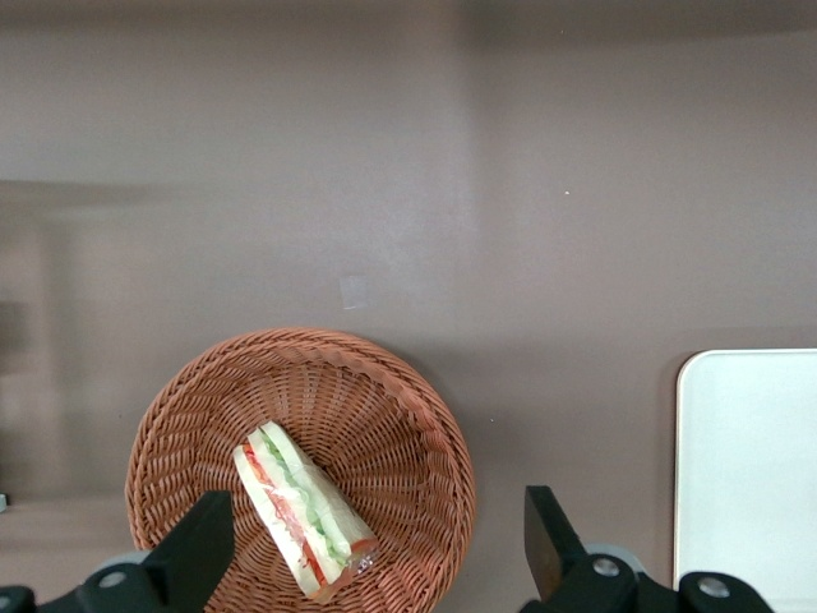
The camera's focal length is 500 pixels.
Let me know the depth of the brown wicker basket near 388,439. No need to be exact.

roughly 461 mm

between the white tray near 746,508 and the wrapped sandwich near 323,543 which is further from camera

the white tray

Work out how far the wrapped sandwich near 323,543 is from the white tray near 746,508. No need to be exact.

roughly 401 mm

